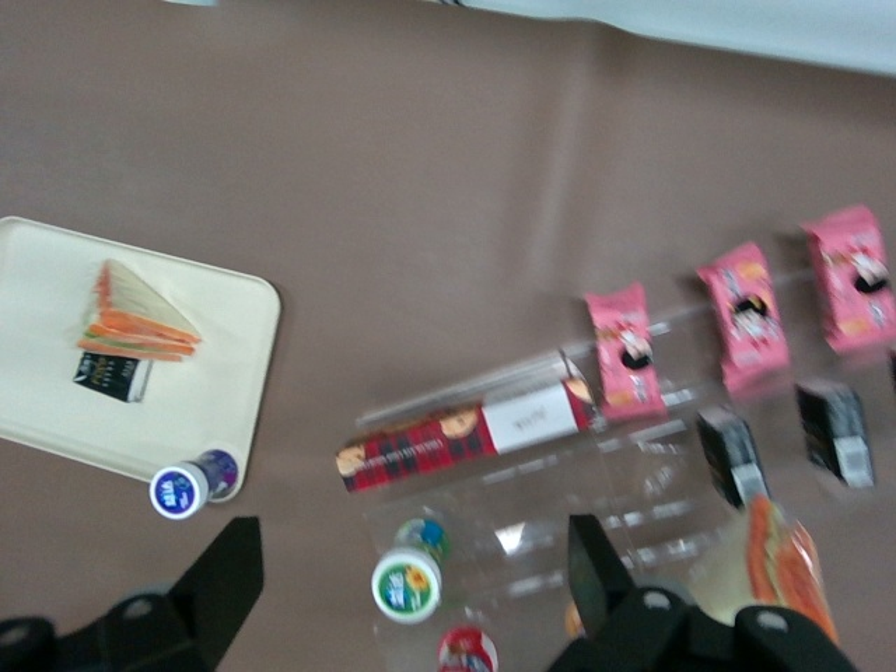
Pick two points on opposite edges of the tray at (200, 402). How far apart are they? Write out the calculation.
Real size: about 26.7 cm
Opposite edges: (93, 463), (147, 251)
Size in pixels = sqrt((147 - 93)^2 + (463 - 251)^2) = 219 px
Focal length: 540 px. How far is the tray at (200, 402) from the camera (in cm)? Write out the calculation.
Distance = focal length * real size / size in pixels = 540 * 26.7 / 219 = 65.8 cm
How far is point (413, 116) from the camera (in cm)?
59.0
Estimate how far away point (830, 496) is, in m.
0.551
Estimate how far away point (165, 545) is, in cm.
64.6
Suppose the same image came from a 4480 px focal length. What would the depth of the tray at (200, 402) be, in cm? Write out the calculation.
Distance = focal length * real size / size in pixels = 4480 * 26.7 / 219 = 546.2 cm
